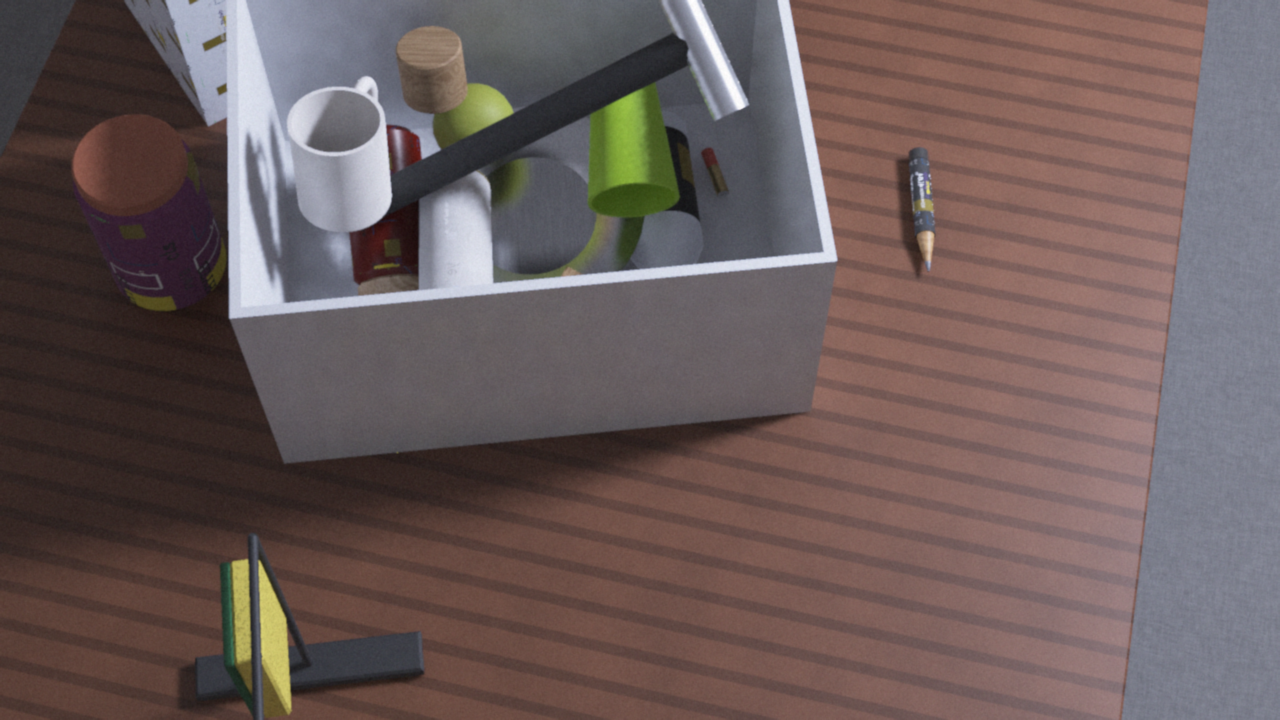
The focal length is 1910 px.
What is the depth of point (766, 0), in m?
1.430
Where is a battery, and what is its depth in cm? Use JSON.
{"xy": [715, 172], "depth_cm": 154.9}
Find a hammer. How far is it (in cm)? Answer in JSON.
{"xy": [584, 100], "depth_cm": 133.9}
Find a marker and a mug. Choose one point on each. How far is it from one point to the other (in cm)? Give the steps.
Marker: at (922, 202), depth ≈ 153.2 cm
Mug: at (342, 176), depth ≈ 132.0 cm
Offset in the image plane ≈ 43.1 cm
Depth offset = 153.2 - 132.0 = 21.2 cm
Straight-line distance = √(offset in the image plane² + depth offset²) = √(43.1² + 21.2²) = 48.0 cm
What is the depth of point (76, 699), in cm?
135.1
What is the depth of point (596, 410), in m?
1.420
